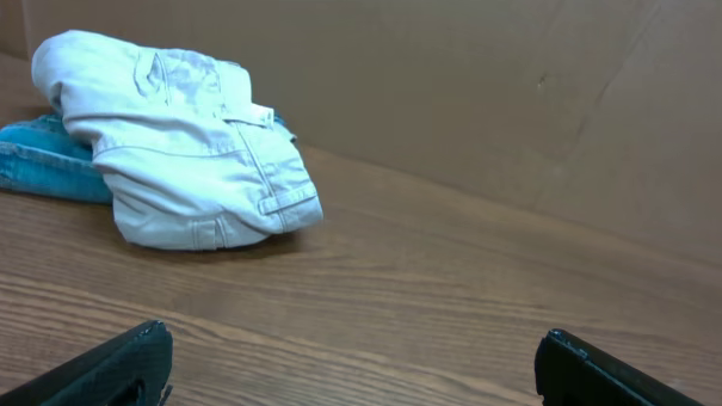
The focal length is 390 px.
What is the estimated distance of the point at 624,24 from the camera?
0.54m

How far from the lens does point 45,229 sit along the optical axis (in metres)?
0.30

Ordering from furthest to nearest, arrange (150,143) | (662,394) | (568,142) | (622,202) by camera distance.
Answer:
(622,202) > (568,142) > (150,143) > (662,394)

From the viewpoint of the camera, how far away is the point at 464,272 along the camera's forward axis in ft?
1.47

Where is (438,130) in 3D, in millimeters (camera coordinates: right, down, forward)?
(120, -112, 606)

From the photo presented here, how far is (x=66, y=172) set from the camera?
324mm

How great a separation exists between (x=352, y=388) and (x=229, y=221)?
160 millimetres

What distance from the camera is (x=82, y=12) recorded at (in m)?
0.52

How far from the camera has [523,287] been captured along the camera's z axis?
459 millimetres

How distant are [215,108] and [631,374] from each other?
37.6 centimetres

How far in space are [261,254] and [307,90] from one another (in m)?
0.30

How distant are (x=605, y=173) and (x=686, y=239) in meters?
0.24

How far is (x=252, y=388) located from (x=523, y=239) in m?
0.45

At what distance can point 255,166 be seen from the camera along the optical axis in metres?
0.33

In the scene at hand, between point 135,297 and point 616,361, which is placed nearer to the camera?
point 616,361

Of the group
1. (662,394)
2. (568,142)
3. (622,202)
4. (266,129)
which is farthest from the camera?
(622,202)

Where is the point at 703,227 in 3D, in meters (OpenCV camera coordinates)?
(0.624, 0.045, 0.705)

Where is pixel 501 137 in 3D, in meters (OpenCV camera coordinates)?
(0.222, -0.103, 0.615)

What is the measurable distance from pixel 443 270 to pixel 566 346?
357 mm

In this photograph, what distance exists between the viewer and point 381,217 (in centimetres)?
49.0

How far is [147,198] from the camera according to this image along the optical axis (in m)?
0.29

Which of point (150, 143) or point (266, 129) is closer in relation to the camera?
point (150, 143)
